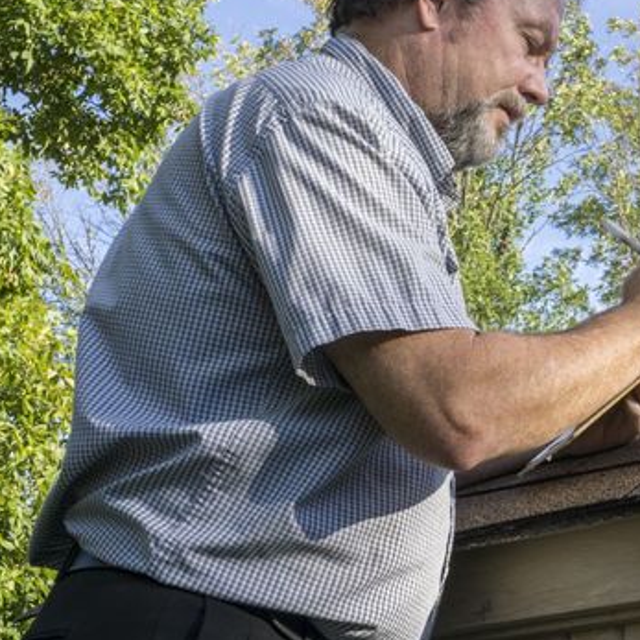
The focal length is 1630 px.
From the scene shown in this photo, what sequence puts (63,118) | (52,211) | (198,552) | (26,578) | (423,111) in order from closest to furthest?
(198,552) → (423,111) → (26,578) → (63,118) → (52,211)

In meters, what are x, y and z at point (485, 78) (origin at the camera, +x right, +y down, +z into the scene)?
(0.26, -0.38, 2.56)

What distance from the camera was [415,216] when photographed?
2256mm

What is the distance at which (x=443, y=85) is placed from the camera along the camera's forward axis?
2537 millimetres

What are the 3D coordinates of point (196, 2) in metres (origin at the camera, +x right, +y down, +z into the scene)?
(-1.14, -2.93, 15.05)

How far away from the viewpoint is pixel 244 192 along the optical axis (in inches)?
87.9

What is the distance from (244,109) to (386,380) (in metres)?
0.48

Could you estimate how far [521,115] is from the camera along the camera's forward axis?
104 inches

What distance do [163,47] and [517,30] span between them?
1222 cm

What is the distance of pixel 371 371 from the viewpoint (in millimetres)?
2108

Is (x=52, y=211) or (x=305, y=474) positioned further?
(x=52, y=211)

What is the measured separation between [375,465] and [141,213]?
1.77 feet

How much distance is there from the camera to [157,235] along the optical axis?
2.37 m

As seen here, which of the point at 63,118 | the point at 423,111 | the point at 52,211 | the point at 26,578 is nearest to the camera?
the point at 423,111

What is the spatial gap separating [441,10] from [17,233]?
9.97 meters

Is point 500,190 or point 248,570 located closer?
point 248,570

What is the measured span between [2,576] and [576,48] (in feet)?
50.5

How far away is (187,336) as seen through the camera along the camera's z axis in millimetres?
2238

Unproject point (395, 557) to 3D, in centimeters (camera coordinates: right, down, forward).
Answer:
(10, 33, 225)

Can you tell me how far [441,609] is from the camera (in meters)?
3.75

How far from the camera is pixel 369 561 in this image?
222cm

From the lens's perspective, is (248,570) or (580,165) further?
(580,165)

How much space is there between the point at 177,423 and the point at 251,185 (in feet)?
1.12
